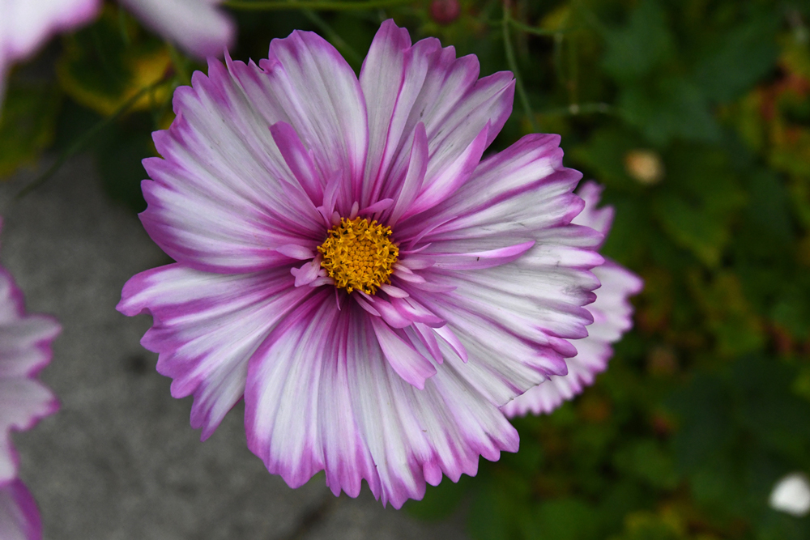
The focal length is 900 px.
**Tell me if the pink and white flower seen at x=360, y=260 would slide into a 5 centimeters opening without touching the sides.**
no

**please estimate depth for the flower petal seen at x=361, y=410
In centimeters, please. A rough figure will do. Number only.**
14

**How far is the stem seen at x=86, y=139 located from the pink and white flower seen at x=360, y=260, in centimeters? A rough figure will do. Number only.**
6

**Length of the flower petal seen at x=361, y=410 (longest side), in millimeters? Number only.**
42

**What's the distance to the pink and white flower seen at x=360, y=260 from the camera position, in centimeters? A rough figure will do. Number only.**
14

